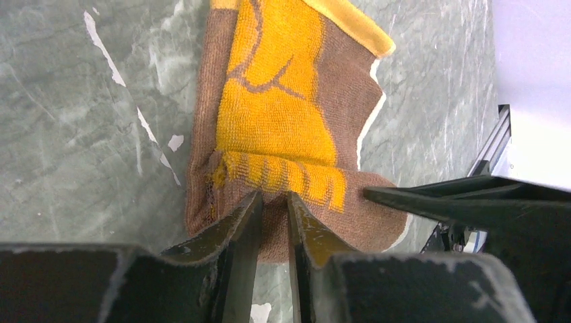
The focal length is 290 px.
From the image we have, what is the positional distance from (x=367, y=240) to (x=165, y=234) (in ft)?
0.374

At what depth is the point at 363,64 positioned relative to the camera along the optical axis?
0.211 metres

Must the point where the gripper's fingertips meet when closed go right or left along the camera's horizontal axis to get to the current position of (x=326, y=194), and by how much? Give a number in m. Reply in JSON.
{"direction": "right", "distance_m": 0.029}

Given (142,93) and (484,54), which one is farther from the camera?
(484,54)

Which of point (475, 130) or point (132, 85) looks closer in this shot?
point (132, 85)

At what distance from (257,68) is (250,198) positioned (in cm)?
7.3

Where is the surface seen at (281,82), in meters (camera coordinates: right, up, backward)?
(-0.002, 0.047, -0.168)

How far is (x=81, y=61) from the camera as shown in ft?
0.382

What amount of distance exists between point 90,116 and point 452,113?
41.5 centimetres

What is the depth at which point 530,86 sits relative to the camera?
0.554m

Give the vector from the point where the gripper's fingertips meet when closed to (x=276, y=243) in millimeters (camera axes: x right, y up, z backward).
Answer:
(2, -25, -5)

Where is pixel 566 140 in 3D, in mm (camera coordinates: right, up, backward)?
(551, 44, -562)

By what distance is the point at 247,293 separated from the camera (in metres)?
0.106

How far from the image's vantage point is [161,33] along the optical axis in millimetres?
136

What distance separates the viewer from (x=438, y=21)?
0.344 metres

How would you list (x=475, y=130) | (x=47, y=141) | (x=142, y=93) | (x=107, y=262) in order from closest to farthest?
(x=107, y=262) → (x=47, y=141) → (x=142, y=93) → (x=475, y=130)

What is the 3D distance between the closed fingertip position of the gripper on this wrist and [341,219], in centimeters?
4.4

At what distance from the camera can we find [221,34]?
14.9cm

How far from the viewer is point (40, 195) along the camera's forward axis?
0.363 feet

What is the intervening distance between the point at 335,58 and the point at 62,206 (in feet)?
0.554

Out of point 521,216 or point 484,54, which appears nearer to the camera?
point 521,216

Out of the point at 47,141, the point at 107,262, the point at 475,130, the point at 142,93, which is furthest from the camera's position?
the point at 475,130

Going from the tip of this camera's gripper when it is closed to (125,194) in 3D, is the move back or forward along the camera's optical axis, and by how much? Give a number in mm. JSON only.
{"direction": "back", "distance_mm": 19}

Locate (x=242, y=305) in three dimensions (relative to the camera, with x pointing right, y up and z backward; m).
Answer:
(-0.014, -0.048, -0.097)

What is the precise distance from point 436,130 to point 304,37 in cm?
26.0

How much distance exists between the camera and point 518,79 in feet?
1.836

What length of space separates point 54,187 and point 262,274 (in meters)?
0.123
